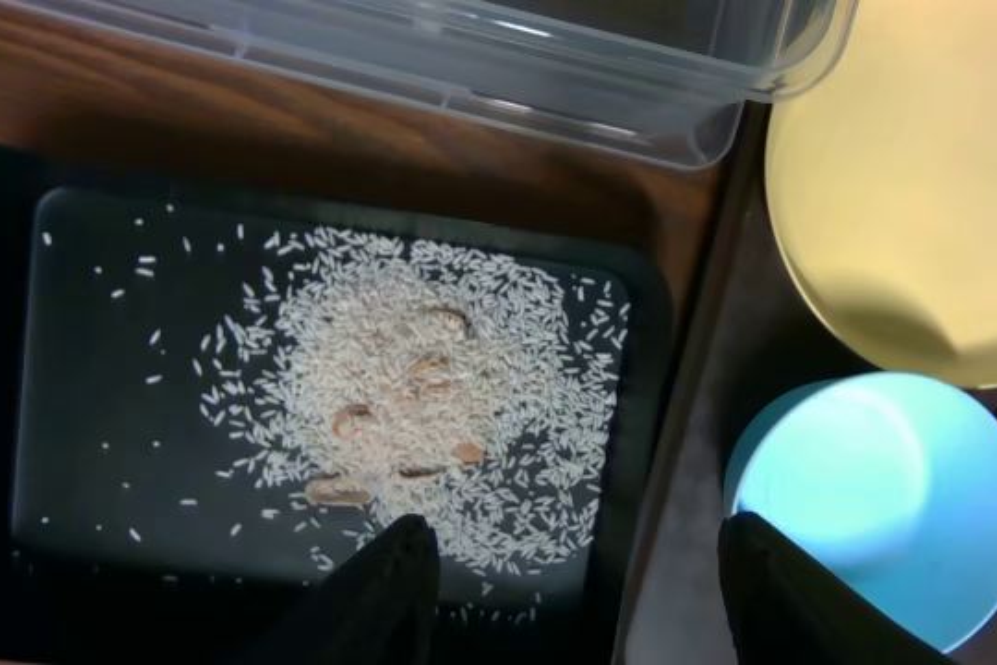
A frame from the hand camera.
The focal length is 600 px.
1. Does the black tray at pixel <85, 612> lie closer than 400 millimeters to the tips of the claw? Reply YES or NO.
YES.
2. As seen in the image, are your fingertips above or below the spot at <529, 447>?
Below.
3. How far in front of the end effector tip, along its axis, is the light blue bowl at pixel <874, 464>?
147 millimeters.
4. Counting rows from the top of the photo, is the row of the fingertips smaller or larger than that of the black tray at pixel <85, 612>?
Smaller.
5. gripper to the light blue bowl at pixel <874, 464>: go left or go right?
Right.
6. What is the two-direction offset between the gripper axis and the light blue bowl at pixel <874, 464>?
Right 137 millimeters; down 101 millimeters.
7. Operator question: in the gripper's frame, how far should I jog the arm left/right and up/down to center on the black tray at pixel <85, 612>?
Left 207 millimeters; down 146 millimeters.
